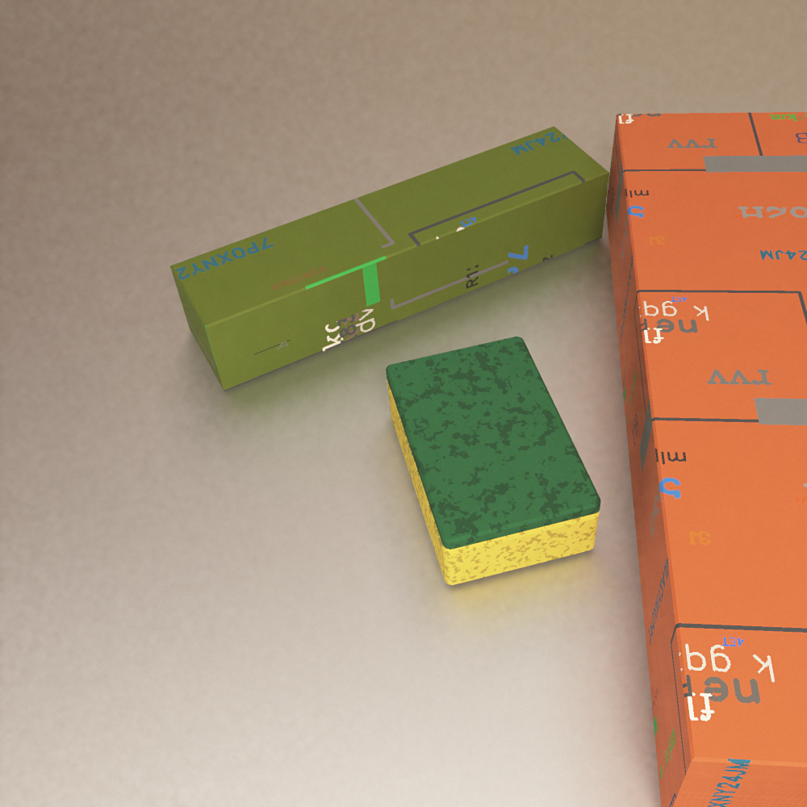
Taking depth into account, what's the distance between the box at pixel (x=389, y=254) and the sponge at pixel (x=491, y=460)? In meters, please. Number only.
0.113
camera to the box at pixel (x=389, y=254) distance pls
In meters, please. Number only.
0.418
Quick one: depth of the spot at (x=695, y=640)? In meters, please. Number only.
0.275
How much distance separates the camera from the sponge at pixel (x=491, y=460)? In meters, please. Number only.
0.353
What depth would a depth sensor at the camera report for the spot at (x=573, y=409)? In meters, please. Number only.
0.406
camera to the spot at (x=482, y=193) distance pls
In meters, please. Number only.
0.443
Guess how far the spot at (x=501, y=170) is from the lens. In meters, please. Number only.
0.453
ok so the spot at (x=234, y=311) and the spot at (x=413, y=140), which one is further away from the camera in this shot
spot at (x=413, y=140)
